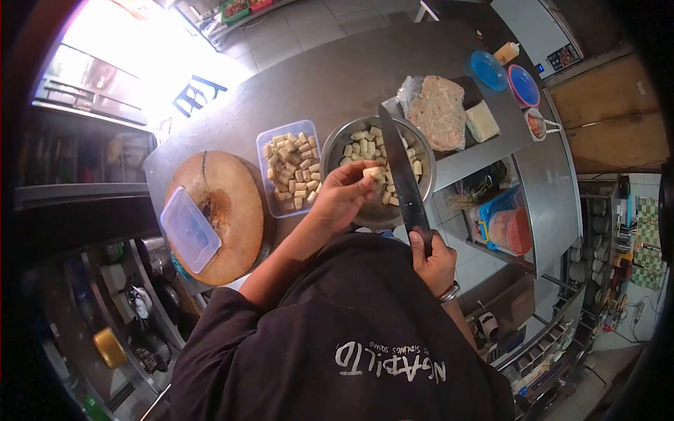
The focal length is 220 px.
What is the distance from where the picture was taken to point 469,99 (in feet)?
1.733

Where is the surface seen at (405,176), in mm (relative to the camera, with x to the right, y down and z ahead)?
(83, -49, 290)

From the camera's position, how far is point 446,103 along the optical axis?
1.725 feet

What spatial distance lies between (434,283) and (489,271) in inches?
58.60

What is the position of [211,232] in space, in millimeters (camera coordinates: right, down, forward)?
(-371, 58, 517)

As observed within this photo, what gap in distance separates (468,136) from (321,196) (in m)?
0.516

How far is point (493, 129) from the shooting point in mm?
521

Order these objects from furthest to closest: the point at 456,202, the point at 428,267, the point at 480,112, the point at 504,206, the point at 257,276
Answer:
the point at 456,202
the point at 504,206
the point at 480,112
the point at 257,276
the point at 428,267

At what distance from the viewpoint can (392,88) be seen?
1.842 feet

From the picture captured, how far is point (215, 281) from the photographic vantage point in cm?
52.4

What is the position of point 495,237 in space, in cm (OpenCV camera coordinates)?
(85.8, 14.8, 100.6)

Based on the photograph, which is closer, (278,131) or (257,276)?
(257,276)

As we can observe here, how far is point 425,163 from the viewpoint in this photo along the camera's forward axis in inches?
20.40

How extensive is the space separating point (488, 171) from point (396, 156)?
3.611 ft

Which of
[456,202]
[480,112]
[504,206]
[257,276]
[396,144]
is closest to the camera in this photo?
[396,144]

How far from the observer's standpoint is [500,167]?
3.395ft

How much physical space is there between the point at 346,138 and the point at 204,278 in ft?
1.905

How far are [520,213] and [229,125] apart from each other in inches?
53.58

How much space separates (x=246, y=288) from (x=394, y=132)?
368 mm

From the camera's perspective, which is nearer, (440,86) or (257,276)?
(257,276)

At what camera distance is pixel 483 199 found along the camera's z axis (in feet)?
3.678

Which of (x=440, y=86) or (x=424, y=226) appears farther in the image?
(x=440, y=86)

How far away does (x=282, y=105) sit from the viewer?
583mm
